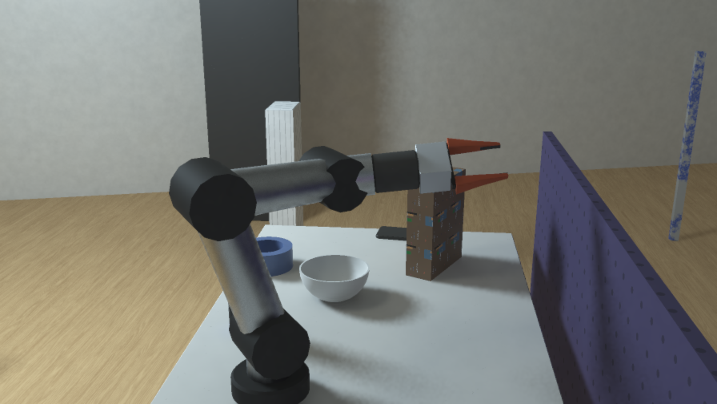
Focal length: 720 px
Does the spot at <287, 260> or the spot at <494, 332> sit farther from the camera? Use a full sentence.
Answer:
Of the spot at <287, 260> and the spot at <494, 332>, the one sitting further away is the spot at <287, 260>.
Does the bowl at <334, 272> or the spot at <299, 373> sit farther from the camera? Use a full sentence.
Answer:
Of the bowl at <334, 272> and the spot at <299, 373>, the one sitting further away is the bowl at <334, 272>.
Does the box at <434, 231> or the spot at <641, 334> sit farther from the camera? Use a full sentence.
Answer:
Of the box at <434, 231> and the spot at <641, 334>, the one sitting further away is the box at <434, 231>.
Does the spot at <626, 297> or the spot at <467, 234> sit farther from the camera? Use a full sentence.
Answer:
Of the spot at <626, 297> and the spot at <467, 234>, the one sitting further away is the spot at <467, 234>.
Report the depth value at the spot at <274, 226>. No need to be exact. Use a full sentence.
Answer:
The spot at <274, 226> has a depth from the camera of 1.8 m.
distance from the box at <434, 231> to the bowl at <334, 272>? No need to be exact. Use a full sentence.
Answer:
Measured point to point, the box at <434, 231> and the bowl at <334, 272> are 0.2 m apart.
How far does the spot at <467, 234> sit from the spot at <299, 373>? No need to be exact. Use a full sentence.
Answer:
Measured point to point, the spot at <299, 373> and the spot at <467, 234> are 0.8 m apart.
